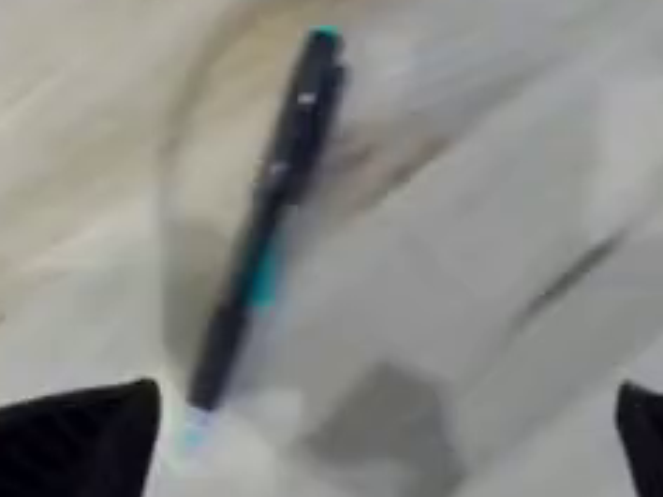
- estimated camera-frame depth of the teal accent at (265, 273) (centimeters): 33.3
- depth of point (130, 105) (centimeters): 34.0
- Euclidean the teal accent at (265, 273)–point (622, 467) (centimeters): 13.5
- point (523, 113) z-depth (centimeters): 33.5
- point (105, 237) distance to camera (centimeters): 34.0
